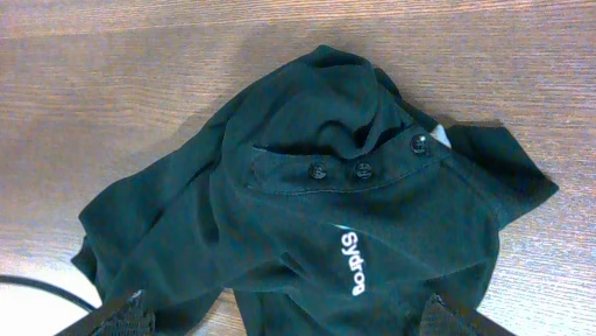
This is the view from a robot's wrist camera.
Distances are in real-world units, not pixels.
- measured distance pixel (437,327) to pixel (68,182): 46.7 cm
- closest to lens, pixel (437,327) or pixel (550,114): pixel (437,327)
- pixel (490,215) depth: 26.5 cm
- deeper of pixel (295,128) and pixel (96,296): pixel (96,296)
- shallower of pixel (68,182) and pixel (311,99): pixel (311,99)
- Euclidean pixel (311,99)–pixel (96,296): 33.9 cm
